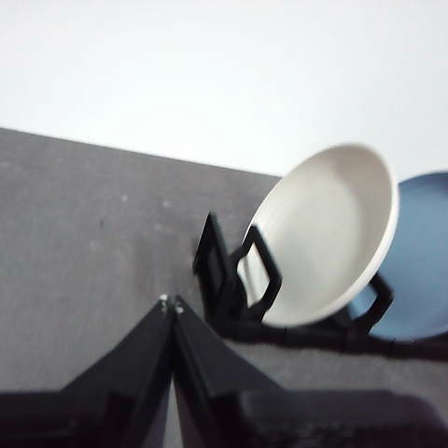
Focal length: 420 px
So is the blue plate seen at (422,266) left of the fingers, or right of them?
right
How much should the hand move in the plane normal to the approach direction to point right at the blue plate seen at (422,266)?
27.2 cm right, then 13.3 cm down
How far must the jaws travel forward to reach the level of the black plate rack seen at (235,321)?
24.7 cm
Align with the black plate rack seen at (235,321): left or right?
right
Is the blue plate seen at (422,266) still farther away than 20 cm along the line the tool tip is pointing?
yes
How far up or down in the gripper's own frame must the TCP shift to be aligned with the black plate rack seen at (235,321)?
16.7 cm down
